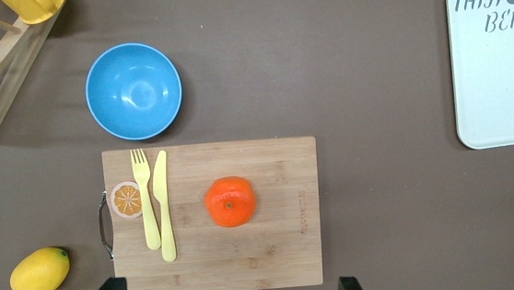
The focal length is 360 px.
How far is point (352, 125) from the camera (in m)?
0.561
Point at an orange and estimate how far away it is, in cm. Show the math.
Pixel: (229, 200)
Edge pixels: (204, 201), (255, 201)
Apparent span = 255 - 204 = 51 px
Real span ~ 7.2 cm
Distance = focal length * real span / apparent span = 360 * 7.2 / 51 = 50.8 cm
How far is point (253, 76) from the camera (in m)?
0.553
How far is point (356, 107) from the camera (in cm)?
55.9
